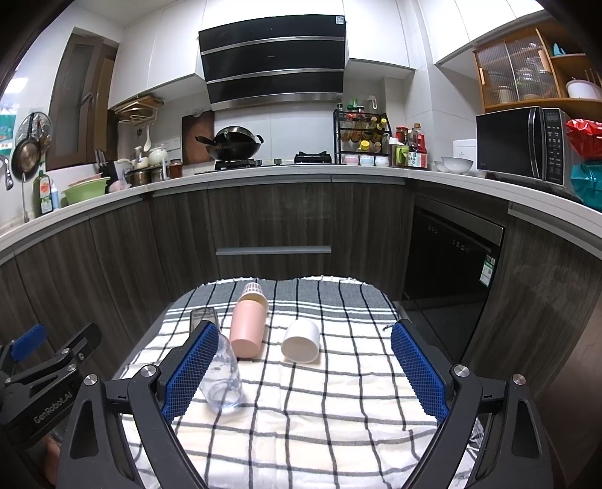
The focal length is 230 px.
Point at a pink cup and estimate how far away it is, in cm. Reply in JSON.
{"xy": [247, 331], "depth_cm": 40.7}
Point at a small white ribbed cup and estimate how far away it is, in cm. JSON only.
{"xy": [252, 289], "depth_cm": 54.3}
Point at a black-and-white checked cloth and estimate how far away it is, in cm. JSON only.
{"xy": [301, 414], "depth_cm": 29.2}
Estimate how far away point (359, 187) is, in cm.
101.8
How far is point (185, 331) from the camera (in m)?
0.474
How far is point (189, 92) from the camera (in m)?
1.192
